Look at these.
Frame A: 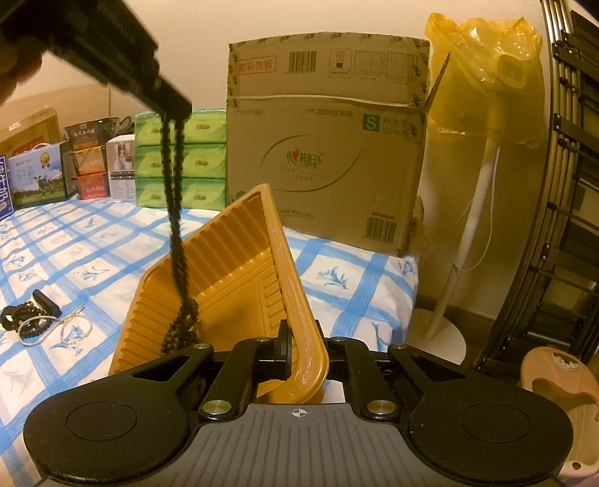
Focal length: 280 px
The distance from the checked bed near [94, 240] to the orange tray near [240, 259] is 40.3cm.
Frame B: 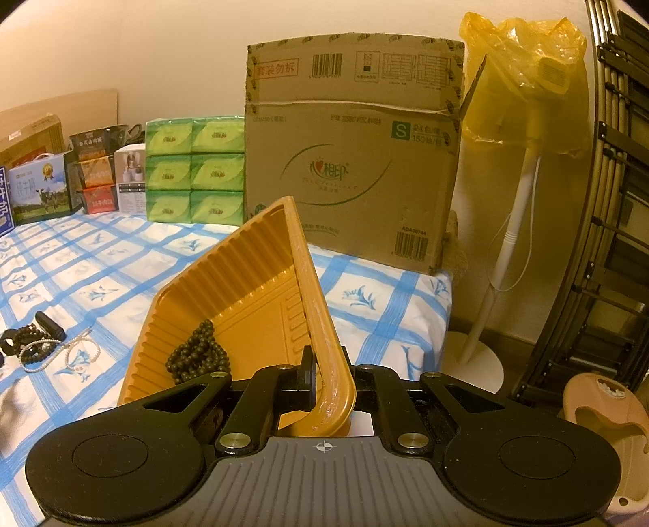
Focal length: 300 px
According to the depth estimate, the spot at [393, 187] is 45.8cm from the camera.
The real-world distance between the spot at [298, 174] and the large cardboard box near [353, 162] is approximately 10.9cm.
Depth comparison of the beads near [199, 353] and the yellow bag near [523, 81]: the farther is the yellow bag.
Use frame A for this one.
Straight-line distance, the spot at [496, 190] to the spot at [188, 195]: 95.3cm.
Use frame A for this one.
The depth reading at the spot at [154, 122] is 55.9cm.
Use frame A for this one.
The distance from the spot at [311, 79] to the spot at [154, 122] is 40.3cm.
